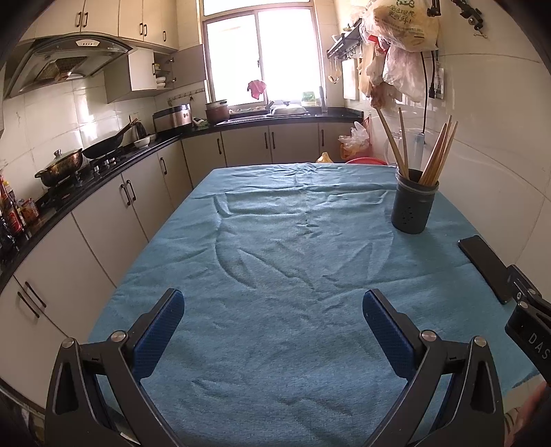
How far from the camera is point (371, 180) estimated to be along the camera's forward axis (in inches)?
21.03

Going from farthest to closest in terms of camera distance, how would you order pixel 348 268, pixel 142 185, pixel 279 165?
pixel 142 185 > pixel 279 165 > pixel 348 268

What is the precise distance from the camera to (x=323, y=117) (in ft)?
4.472

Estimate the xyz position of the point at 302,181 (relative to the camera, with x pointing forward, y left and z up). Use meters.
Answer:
(0.545, -0.075, 0.125)

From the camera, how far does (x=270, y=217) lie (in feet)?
1.348

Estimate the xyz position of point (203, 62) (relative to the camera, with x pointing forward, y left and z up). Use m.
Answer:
(1.536, 0.698, 1.655)

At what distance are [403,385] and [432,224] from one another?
0.336 m

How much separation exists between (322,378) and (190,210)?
43.1 cm

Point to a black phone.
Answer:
(486, 268)

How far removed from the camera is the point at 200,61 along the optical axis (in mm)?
1523

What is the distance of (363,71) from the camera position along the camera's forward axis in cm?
92.0

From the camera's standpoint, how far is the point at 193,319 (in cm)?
22.9

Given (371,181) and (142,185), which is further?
(142,185)

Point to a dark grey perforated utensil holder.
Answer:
(413, 205)

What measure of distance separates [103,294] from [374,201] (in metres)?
1.147

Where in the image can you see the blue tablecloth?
(276, 261)

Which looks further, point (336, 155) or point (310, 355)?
point (336, 155)

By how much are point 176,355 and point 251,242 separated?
216mm

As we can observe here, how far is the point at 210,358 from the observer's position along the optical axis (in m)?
0.186

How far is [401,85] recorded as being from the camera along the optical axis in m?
0.560
